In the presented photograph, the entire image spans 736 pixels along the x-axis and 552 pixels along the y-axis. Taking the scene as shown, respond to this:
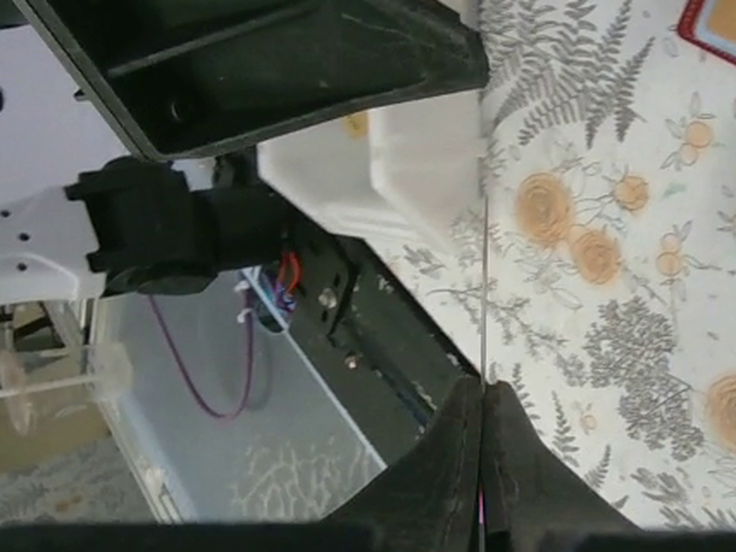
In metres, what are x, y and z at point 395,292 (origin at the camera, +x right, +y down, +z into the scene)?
(0.020, 0.011, 0.503)

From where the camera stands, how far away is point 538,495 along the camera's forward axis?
8.2 cm

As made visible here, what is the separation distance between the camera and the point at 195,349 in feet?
2.577

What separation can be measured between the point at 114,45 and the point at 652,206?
0.818ft

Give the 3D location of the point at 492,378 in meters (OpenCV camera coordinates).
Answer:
(0.076, 0.062, 0.444)

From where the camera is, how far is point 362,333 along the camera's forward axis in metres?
0.538

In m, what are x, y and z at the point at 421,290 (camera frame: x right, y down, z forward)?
(0.036, 0.010, 0.483)

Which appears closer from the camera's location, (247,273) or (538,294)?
(538,294)

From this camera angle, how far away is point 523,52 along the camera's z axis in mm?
385

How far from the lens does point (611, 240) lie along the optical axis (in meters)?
0.358

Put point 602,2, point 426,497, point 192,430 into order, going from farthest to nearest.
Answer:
point 192,430, point 602,2, point 426,497

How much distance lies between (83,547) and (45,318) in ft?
4.257

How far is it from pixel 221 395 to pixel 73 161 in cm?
28.8

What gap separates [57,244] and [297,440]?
262 mm

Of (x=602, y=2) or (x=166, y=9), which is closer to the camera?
(x=166, y=9)

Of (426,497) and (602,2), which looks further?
(602,2)

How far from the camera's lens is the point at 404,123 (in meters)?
0.371

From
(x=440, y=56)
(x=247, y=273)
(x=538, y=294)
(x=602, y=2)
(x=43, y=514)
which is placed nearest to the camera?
(x=440, y=56)

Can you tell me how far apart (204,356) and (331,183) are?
36.1 centimetres

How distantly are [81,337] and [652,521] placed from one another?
35.67 inches

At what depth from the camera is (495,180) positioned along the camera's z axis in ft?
1.361

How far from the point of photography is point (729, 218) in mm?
305

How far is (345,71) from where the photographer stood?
15.8 cm
